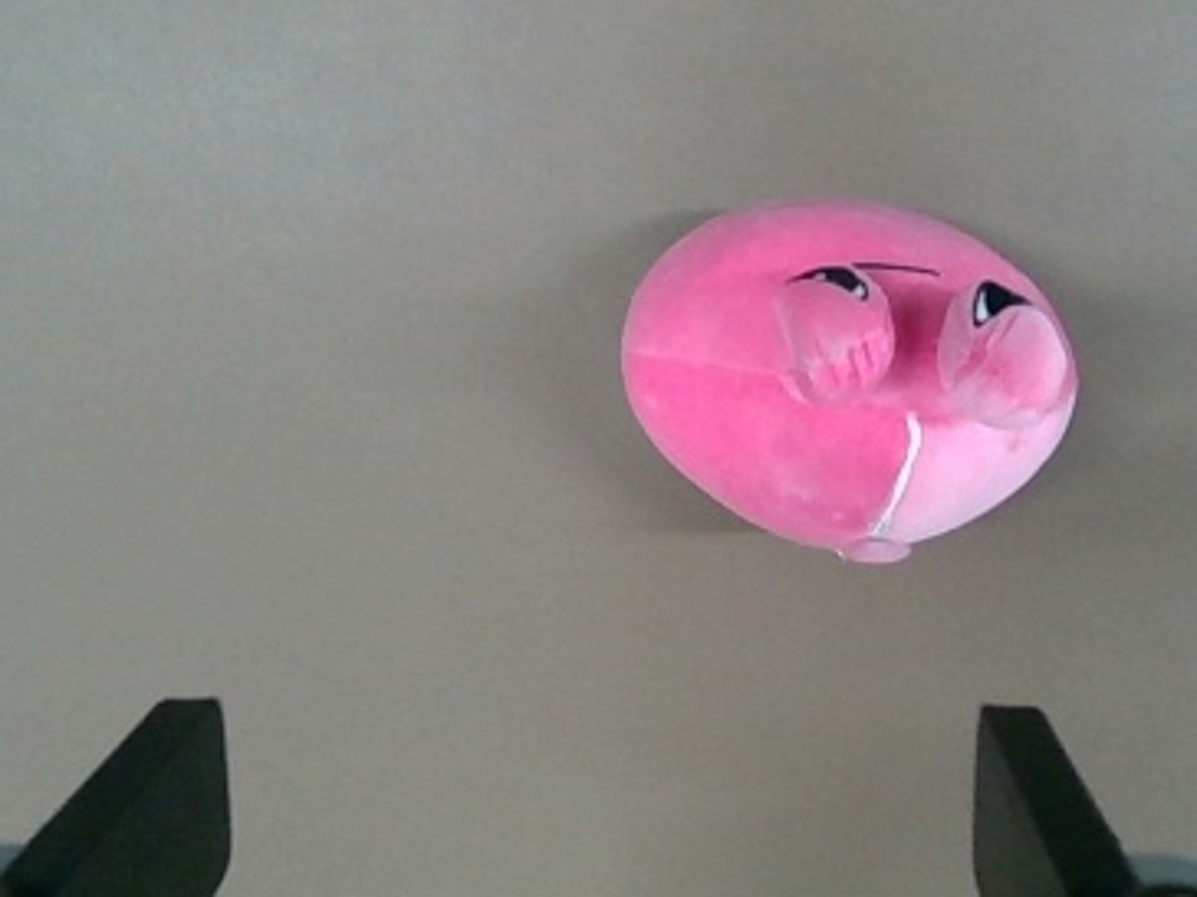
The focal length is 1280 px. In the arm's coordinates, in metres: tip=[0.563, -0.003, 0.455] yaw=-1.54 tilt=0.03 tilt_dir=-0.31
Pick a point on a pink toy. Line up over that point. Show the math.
Pink toy: pixel (850, 369)
Going straight down, the gripper lands at: (648, 400)
Error right in the picture ~ 0.072 m
Error up in the picture ~ 0.021 m
Picture right, in the arm's axes = (cos(yaw), sin(yaw)) = (cos(-1.54), sin(-1.54)) = (0.031, -1.000)
Picture up, in the arm's axes = (-sin(yaw), cos(yaw)) = (1.000, 0.031)
Move = error right * picture right + error up * picture up = 0.072 * (0.031, -1.000) + 0.021 * (1.000, 0.031) = (0.023, -0.071) m
Goal = tip + move = (0.563, -0.003) + (0.023, -0.071) = (0.586, -0.074) m
Distance to move = sqrt(0.023**2 + (-0.071)**2) = 0.075 m
Lined up to begin with (within 0.02 m)? 0.075 >= 0.02, so no
